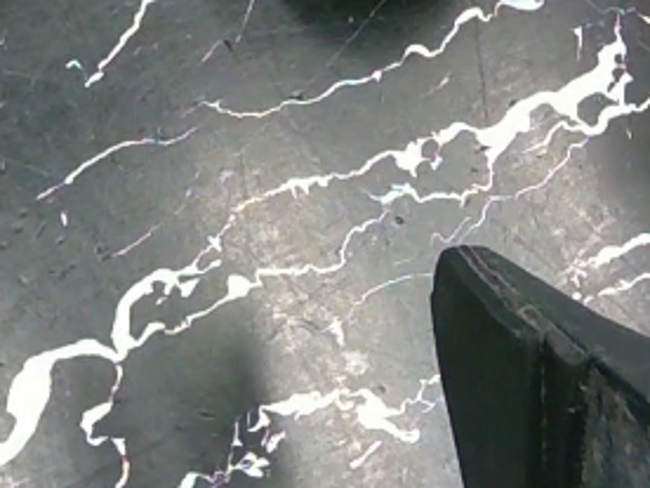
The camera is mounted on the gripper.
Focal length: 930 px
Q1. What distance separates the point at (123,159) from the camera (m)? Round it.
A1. 0.29 m

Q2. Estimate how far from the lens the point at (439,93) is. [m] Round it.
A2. 0.31 m

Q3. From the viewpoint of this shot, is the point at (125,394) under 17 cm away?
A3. no

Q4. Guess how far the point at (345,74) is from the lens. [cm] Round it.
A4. 30 cm

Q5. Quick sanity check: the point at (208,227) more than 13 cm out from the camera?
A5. yes

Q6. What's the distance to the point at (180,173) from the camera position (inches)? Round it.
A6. 11 in

